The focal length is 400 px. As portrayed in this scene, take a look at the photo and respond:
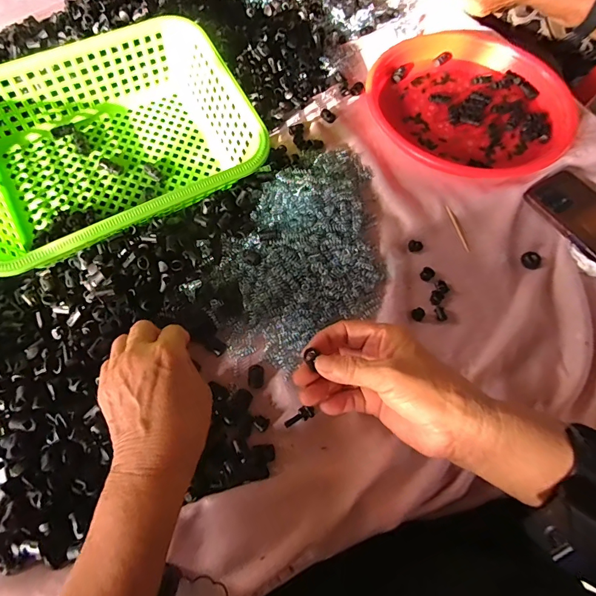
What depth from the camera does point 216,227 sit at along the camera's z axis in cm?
41.0

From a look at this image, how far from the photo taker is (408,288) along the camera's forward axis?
1.439 feet

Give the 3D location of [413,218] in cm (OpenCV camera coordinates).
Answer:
(12.8, -9.5, 46.6)

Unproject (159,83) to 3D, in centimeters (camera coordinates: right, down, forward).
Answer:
(-17.3, -26.9, 45.4)

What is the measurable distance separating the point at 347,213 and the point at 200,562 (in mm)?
343

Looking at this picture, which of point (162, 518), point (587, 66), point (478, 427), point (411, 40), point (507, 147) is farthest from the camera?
point (587, 66)

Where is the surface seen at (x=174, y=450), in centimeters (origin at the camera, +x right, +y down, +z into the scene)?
(-8.5, 10.0, 27.3)

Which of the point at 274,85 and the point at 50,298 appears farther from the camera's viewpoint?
the point at 274,85

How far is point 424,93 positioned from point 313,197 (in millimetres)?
257

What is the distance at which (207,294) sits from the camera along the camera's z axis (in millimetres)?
396

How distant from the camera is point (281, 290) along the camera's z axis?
40.4 cm

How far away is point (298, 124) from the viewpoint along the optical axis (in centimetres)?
50.1

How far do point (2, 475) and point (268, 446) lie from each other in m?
0.214

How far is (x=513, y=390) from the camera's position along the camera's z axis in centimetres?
40.7

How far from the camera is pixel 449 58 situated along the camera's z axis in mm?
577

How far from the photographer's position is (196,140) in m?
0.457

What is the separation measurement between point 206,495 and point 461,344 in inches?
10.84

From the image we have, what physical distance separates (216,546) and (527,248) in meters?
0.428

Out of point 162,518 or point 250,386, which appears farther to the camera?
point 250,386

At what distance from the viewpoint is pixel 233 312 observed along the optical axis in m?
0.401

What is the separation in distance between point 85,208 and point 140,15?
263 millimetres

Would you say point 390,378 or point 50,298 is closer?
point 390,378

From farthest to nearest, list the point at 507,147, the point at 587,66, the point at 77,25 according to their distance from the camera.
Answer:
the point at 587,66 → the point at 507,147 → the point at 77,25
